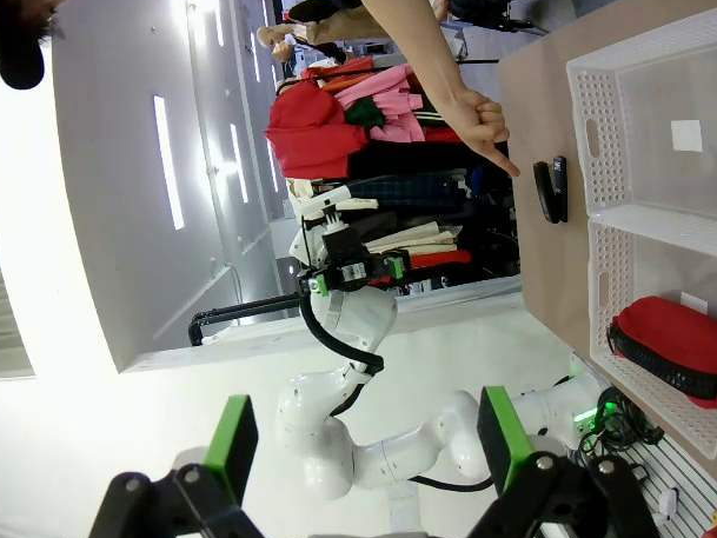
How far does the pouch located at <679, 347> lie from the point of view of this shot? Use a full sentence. The camera sees the pouch located at <679, 347> at a depth of 35 centimetres.
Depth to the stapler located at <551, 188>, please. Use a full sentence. The stapler located at <551, 188> appears at a camera distance of 69 centimetres.
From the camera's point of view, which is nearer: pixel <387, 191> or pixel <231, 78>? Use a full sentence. Checking pixel <387, 191> against pixel <231, 78>, the one with less depth is pixel <387, 191>.
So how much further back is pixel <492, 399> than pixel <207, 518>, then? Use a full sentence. The range offset of pixel <492, 399> beyond pixel <207, 518> is 4 centimetres.
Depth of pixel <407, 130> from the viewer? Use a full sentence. Measured from the camera, pixel <407, 130> is 170 centimetres away.
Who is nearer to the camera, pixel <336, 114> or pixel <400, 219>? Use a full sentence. Looking at pixel <336, 114> and pixel <400, 219>, what sits nearer the lens is pixel <336, 114>.
